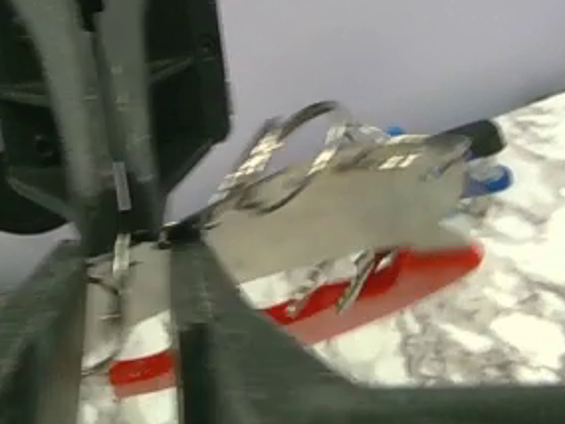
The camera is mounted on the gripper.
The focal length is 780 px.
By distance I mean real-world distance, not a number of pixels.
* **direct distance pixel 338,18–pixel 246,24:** 95 millimeters.
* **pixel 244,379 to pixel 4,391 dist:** 28 millimeters.
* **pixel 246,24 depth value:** 720 millimeters.
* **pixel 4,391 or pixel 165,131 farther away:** Pixel 165,131.
